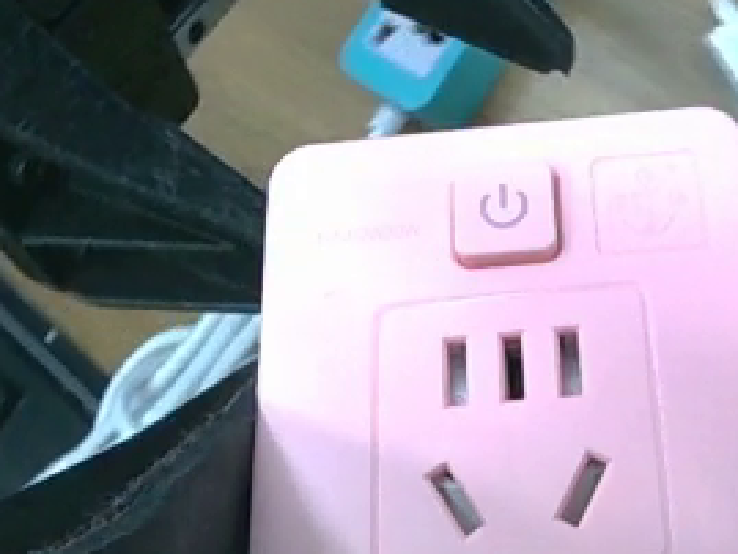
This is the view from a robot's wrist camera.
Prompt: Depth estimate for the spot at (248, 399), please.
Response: 129 millimetres

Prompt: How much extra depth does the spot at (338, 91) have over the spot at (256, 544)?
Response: 350 millimetres

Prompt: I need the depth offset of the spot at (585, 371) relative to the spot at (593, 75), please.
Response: -298 millimetres

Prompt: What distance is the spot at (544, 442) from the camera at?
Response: 117 millimetres

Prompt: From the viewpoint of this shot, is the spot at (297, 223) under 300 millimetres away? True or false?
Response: true

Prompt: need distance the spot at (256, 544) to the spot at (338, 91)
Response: 366 millimetres

